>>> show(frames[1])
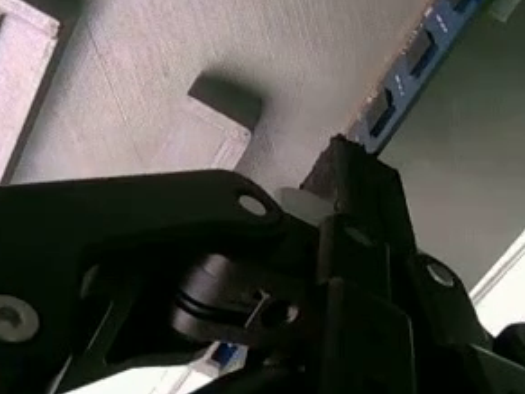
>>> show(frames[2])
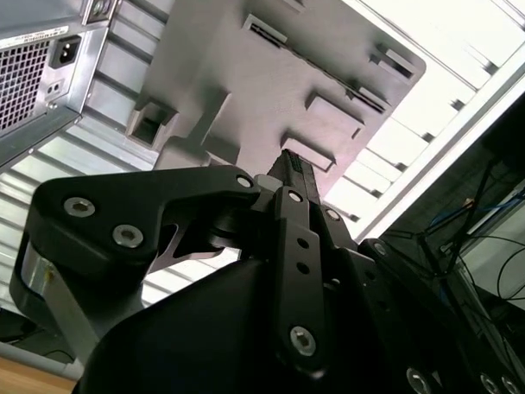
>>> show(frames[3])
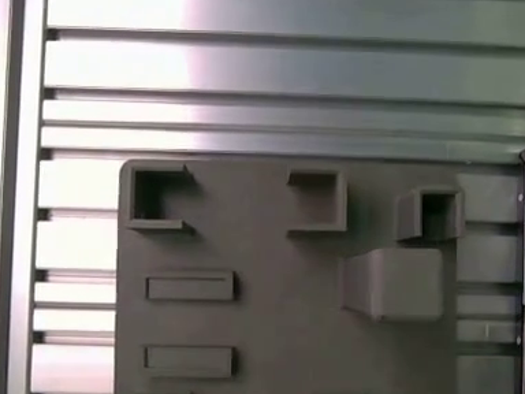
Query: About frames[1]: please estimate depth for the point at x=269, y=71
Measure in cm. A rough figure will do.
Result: Approximately 17 centimetres
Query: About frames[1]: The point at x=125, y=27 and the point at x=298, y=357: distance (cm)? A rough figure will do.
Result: Approximately 10 centimetres
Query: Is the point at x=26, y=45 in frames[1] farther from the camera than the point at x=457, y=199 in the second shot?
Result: No
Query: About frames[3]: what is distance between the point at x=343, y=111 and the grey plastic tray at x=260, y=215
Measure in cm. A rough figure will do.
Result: Approximately 9 centimetres
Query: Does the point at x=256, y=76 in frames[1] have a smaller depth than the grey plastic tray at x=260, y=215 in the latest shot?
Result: Yes
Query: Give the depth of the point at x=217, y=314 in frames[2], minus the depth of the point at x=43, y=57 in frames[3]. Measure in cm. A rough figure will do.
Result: -30 centimetres
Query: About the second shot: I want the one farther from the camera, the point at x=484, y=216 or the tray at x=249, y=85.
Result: The point at x=484, y=216
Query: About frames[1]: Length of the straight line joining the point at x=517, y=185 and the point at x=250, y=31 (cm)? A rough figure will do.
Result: Approximately 7 centimetres
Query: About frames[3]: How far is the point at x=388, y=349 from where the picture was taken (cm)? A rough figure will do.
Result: Approximately 34 centimetres
